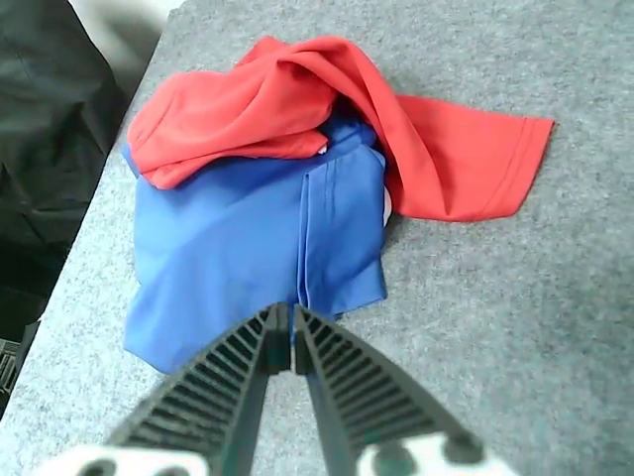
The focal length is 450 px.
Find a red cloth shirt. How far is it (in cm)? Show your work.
Position in the image: (463, 164)
Endpoints: (148, 101), (545, 147)
Size in the image = √((545 - 148)² + (147 - 101)²) = 400 px
Real size ≈ 30.0 cm
Depth = focal length × real size / size in the image = 450 × 30.0 / 400 = 33.8 cm
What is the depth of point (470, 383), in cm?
27.1
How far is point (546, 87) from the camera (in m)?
0.331
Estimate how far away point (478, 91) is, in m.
0.353
